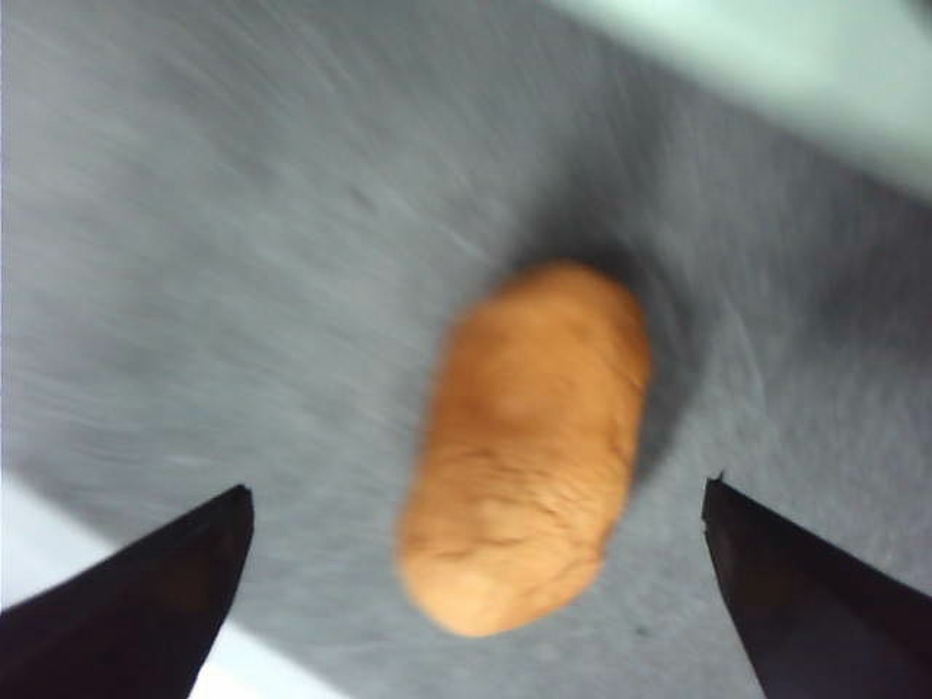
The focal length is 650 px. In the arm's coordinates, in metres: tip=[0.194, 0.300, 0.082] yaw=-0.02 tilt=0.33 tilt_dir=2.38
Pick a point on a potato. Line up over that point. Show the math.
Potato: pixel (522, 481)
Where the gripper would land: (496, 483)
Gap right in the picture ≈ 0.005 m
Gap up in the picture ≈ 0.000 m
Picture right, in the arm's axes = (cos(yaw), sin(yaw)) = (cos(-0.02), sin(-0.02)) = (1.000, -0.020)
Picture up, in the arm's axes = (-sin(yaw), cos(yaw)) = (0.020, 1.000)
Move = gap right · picture right + gap up · picture up = 0.005 · (1.000, -0.020) + 0.000 · (0.020, 1.000) = (0.005, 0.000) m
Target = tip + move = (0.194, 0.300) + (0.005, 0.000) = (0.199, 0.300) m
Distance to move = √(0.005² + 0.000²) = 0.005 m
Already lined up (within 0.02 m)? 0.005 < 0.02, so yes
